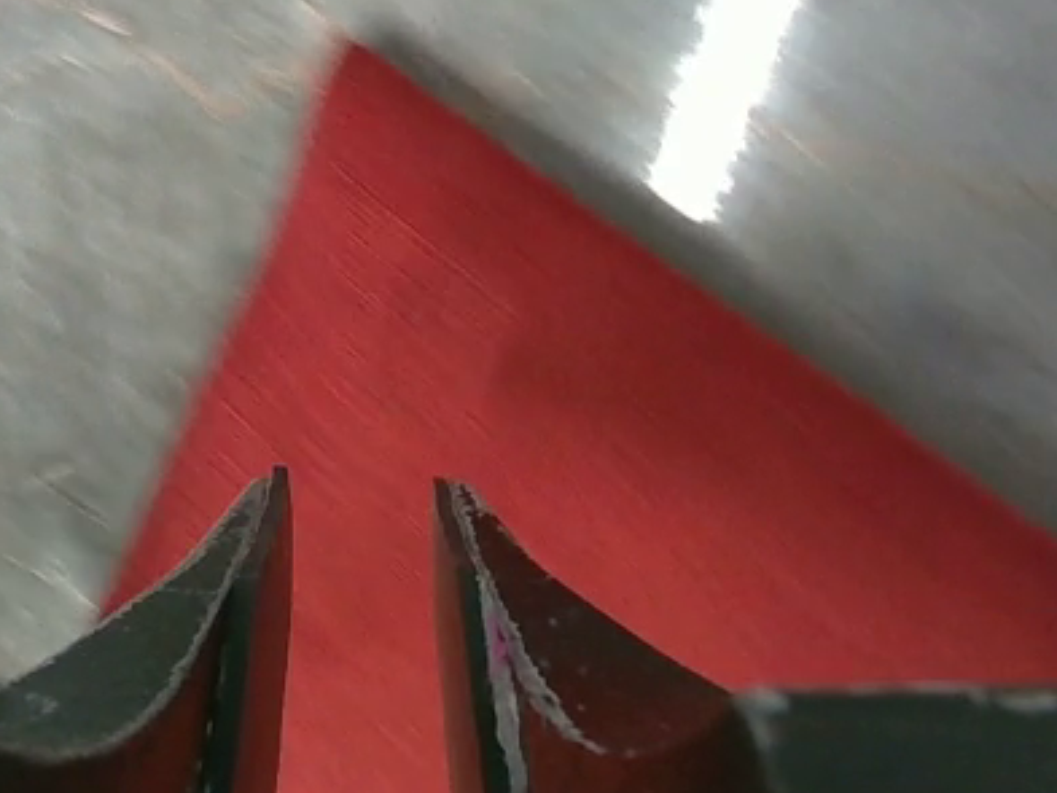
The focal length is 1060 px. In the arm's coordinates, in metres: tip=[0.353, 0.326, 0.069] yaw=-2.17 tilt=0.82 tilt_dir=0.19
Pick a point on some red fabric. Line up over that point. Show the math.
Red fabric: at (447, 321)
Going straight down, the gripper lands at: (544, 394)
Offset right in the picture: about -0.020 m
Offset up in the picture: about 0.010 m
Picture right, in the arm's axes = (cos(yaw), sin(yaw)) = (cos(-2.17), sin(-2.17)) = (-0.564, -0.826)
Picture up, in the arm's axes = (-sin(yaw), cos(yaw)) = (0.826, -0.564)
Move = offset right * picture right + offset up * picture up = -0.020 * (-0.564, -0.826) + 0.010 * (0.826, -0.564) = (0.020, 0.011) m
Target = tip + move = (0.353, 0.326) + (0.020, 0.011) = (0.373, 0.337) m
Length of the move = sqrt(0.020^2 + 0.011^2) = 0.023 m
Lined up already (within 0.02 m)? 0.023 >= 0.02, so no
